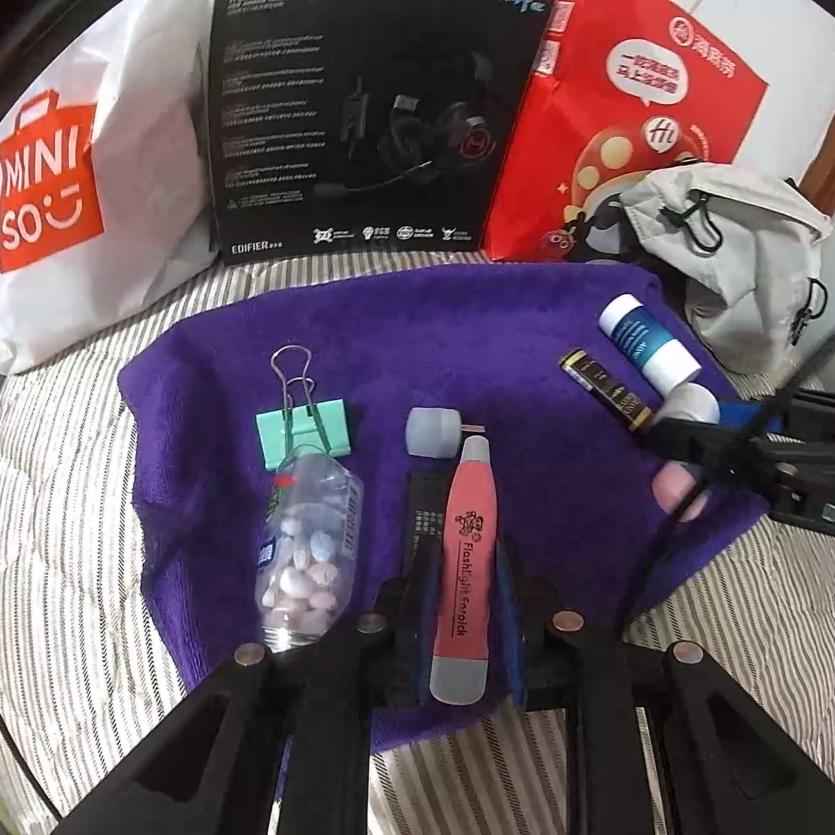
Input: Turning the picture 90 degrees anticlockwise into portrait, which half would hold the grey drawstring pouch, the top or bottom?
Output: Top
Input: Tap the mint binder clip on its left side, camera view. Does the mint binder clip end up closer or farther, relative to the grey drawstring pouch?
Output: Closer
